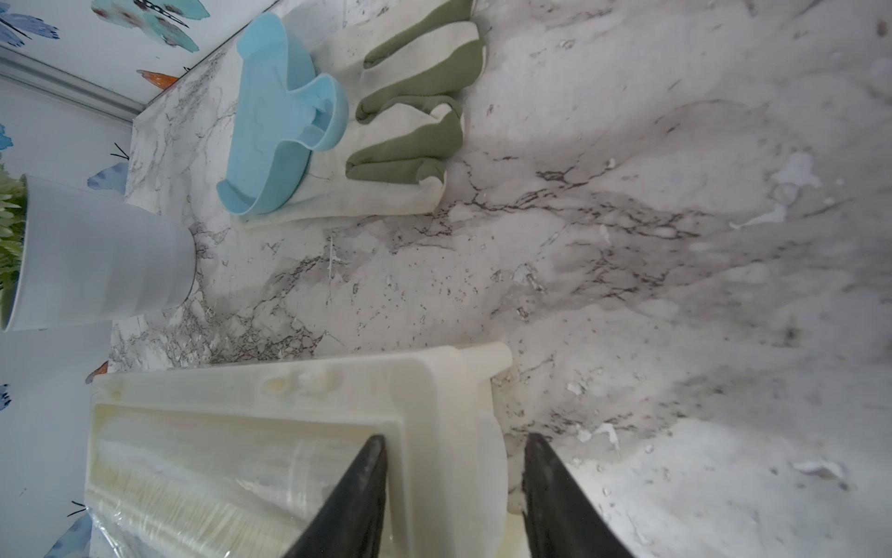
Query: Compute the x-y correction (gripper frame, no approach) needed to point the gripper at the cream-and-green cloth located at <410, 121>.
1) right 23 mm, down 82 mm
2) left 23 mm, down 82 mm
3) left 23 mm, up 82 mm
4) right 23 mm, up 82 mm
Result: 3
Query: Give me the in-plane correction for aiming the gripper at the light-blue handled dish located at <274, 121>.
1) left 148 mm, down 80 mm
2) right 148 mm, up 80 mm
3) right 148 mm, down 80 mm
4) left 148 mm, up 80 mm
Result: 4
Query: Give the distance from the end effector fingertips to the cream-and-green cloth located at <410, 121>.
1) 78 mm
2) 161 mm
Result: 2
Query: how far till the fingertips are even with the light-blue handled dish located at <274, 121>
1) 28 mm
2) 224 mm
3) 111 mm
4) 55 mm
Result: 2
